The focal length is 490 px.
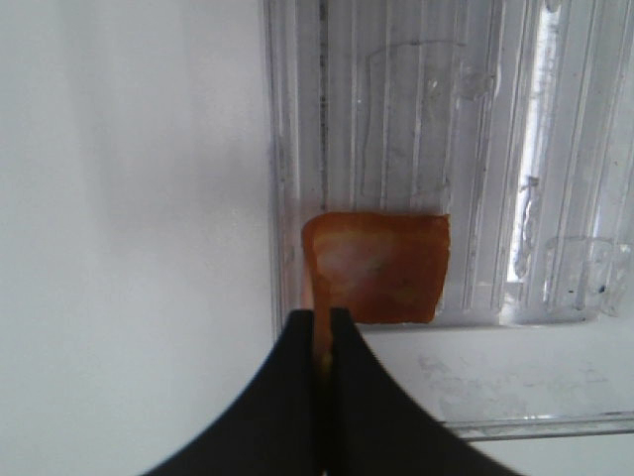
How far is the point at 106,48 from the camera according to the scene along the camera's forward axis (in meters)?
0.154

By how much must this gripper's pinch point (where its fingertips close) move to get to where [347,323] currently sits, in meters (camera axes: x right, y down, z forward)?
(0.007, -0.008, -0.013)

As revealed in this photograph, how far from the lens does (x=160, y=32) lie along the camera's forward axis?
15.3cm

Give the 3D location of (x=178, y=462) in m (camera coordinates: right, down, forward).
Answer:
(-0.017, 0.031, 0.062)

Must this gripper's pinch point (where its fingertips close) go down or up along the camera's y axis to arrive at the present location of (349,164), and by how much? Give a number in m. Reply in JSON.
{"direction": "up", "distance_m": 0.050}

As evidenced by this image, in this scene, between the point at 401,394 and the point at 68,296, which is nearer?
the point at 401,394

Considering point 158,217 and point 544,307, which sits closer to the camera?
point 158,217

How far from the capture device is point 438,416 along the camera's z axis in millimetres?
207

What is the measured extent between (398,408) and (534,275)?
132 mm

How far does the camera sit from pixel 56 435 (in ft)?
0.645

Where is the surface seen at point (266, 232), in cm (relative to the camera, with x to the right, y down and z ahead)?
(-1.7, 0.6, 17.6)

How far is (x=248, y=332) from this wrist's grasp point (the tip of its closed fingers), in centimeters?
7.3

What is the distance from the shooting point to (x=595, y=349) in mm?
201

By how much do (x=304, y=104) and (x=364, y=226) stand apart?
4.7 cm

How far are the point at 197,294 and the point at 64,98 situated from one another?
0.261 feet

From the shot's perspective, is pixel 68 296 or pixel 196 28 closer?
pixel 196 28

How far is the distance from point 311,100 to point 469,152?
0.058 m

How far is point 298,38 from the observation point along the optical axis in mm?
156

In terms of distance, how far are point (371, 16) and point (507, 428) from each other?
0.175 meters

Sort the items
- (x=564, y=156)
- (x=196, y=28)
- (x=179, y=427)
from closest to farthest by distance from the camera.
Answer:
(x=196, y=28), (x=564, y=156), (x=179, y=427)

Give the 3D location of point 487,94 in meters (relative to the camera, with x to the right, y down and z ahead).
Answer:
(0.058, -0.041, 0.165)

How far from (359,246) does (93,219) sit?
9.3cm

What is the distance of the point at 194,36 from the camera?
0.154 m

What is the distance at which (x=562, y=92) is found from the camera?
167mm

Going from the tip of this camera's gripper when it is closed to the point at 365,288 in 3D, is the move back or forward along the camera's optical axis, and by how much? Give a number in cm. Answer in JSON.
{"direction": "forward", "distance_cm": 5.8}

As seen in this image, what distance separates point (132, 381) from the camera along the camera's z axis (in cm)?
19.1

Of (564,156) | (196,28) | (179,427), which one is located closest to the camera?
(196,28)
